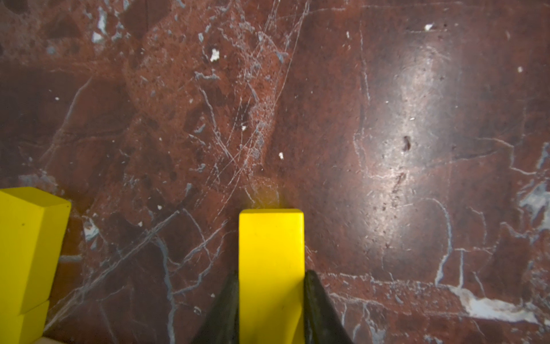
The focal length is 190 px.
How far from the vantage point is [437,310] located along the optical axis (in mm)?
103

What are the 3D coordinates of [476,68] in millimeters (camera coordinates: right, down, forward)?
(104, -49, 99)

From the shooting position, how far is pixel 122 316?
117 millimetres

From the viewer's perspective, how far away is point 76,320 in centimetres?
12.0

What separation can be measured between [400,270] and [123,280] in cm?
16.0

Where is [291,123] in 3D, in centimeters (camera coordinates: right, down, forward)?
(1.0, -2.5, 10.7)

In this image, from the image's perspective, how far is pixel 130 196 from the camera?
115mm

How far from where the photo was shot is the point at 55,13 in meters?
0.116

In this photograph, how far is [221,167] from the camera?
110mm

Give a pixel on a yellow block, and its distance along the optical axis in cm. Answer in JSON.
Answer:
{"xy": [270, 267], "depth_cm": 8.7}

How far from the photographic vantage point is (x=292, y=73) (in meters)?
0.106

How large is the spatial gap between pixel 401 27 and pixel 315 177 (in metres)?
0.086

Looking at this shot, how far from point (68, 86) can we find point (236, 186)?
118 mm

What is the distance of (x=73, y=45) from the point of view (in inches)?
4.54

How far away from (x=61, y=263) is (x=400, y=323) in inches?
8.00
